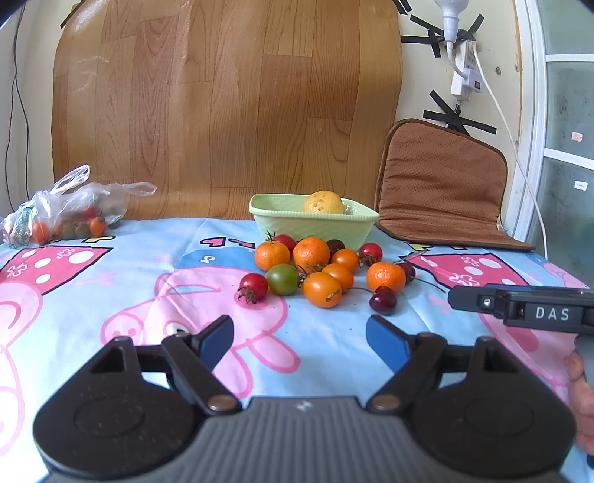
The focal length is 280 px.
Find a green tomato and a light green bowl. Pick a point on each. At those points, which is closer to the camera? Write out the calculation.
Green tomato: pixel (282, 279), depth ≈ 24.6 cm
Light green bowl: pixel (316, 225), depth ≈ 33.3 cm
Comparison: 24.6 < 33.3
Answer: green tomato
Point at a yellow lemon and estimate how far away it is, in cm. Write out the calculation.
Location: (324, 203)
Edges: (305, 200), (343, 203)
Size in the image = √((343 − 305)² + (203 − 200)²) = 38 px
Physical size ≈ 6.2 cm
Depth = focal length × physical size ÷ size in the image = 280 × 6.2 ÷ 38 = 45.7 cm
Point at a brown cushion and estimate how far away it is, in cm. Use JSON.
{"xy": [442, 186], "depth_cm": 54.2}
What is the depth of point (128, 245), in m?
0.33
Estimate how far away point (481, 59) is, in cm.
44.5
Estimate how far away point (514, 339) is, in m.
0.20
